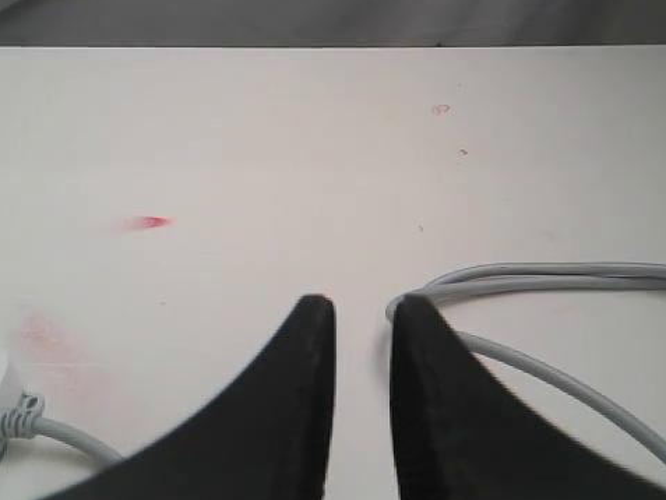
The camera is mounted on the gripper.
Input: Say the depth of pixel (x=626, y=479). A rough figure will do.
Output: 6 cm
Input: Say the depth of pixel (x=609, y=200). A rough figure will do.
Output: 45 cm
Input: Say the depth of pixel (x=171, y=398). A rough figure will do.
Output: 33 cm
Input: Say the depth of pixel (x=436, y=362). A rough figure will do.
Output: 9 cm
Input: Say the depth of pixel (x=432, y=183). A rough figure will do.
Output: 47 cm
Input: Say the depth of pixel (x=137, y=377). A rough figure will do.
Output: 34 cm
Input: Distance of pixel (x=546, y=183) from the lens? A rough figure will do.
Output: 47 cm
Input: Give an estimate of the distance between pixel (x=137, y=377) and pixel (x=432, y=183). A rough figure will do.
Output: 23 cm
